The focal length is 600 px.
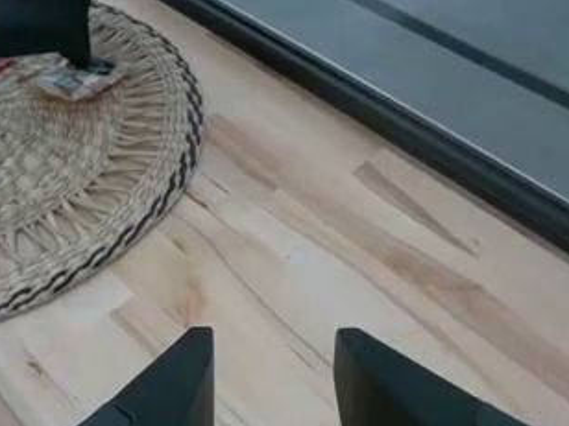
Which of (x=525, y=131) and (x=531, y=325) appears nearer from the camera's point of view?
(x=531, y=325)

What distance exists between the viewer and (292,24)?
2166 millimetres

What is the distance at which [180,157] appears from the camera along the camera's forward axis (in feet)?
1.433

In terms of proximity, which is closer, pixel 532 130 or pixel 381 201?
pixel 381 201

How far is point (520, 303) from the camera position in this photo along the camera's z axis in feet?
1.262

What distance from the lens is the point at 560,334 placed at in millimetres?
372

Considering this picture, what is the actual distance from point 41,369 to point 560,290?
1.048 feet

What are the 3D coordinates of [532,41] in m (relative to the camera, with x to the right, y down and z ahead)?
(0.834, -0.581, 2.172)

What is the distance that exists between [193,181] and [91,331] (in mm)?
134

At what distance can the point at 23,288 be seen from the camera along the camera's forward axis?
1.158ft

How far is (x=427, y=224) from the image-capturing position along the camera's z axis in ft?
1.380

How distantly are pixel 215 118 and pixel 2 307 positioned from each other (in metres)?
0.217

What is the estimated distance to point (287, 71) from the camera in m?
0.511

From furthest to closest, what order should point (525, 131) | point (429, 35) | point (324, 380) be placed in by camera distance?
point (429, 35) > point (525, 131) > point (324, 380)

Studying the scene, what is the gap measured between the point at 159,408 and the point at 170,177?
36.2cm

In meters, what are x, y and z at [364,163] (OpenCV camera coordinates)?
(0.057, -0.036, 0.455)

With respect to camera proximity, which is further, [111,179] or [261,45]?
[261,45]

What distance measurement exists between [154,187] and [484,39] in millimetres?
1997

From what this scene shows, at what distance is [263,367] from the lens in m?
0.339

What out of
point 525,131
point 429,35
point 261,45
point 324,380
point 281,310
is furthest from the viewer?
point 429,35

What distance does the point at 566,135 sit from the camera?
1.861 m

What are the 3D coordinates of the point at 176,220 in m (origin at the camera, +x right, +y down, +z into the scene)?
(-0.074, 0.005, 0.405)

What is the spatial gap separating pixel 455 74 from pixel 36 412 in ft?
6.342
